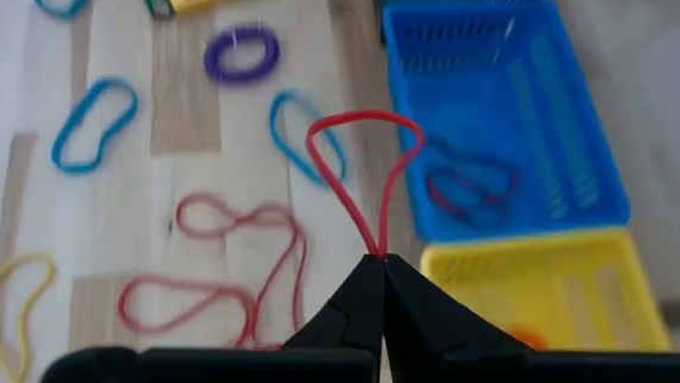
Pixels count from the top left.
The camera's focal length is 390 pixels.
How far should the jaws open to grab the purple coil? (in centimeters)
5.3 centimeters

